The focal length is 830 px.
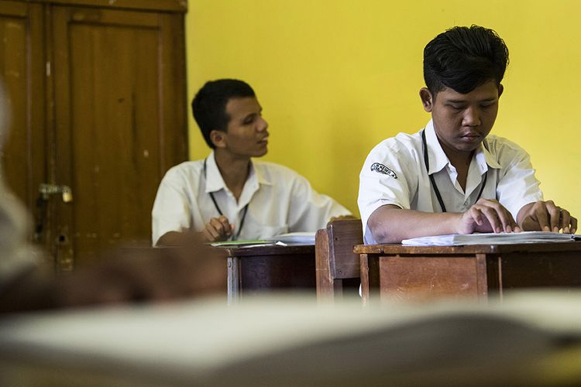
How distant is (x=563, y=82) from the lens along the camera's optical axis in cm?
243

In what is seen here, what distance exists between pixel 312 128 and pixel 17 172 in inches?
57.5

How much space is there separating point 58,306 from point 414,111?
2.64m

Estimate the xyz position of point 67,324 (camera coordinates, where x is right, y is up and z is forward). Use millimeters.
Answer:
(-78, -46, 290)

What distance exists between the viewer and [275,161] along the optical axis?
13.2ft

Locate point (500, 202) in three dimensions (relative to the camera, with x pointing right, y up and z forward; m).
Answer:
(0.58, -0.02, 2.29)

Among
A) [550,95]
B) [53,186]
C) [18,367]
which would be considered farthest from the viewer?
[53,186]

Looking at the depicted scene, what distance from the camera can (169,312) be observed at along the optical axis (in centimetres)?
30

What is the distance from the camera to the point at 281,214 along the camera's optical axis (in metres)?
3.56

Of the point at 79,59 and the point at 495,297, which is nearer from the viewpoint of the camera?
the point at 495,297

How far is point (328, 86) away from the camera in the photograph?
3504 millimetres

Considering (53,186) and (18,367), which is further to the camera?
(53,186)

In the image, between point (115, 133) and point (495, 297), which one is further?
point (115, 133)

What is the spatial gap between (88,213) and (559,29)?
254 centimetres

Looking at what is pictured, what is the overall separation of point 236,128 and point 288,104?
31 centimetres

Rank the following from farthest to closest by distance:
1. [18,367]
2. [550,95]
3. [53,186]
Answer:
[53,186], [550,95], [18,367]

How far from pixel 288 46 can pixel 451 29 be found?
1568mm

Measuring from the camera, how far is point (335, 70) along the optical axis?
136 inches

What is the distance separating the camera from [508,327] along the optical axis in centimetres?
25

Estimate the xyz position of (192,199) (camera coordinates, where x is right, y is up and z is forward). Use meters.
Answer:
(-0.41, -0.02, 3.44)

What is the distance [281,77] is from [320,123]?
371mm

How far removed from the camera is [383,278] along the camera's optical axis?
6.23 ft

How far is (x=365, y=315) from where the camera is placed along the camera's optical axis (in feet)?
0.89
